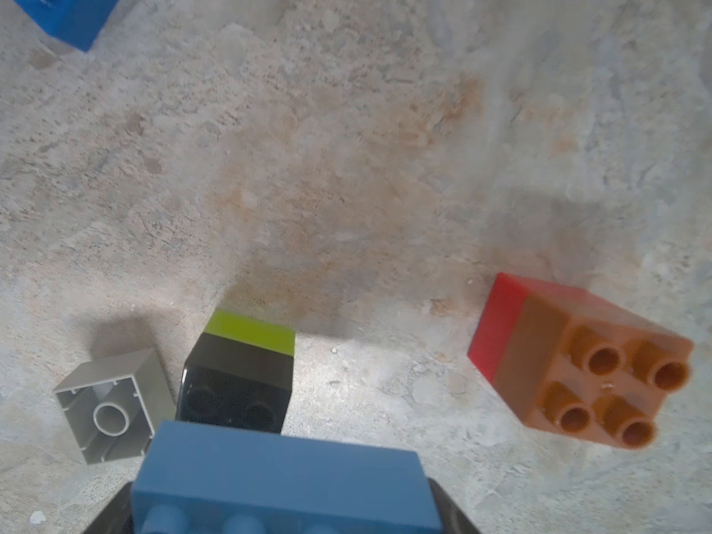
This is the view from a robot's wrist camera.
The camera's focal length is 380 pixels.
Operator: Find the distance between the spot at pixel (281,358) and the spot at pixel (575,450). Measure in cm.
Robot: Close to 12.7 cm.
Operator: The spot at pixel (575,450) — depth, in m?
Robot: It's 0.172 m away.
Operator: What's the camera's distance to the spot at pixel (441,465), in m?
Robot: I'd estimate 0.167 m.
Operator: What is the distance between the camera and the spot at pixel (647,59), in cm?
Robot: It's roughly 13.7 cm from the lens.
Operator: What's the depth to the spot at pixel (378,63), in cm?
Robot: 12.6 cm, roughly.
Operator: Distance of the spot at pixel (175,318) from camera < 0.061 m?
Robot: no
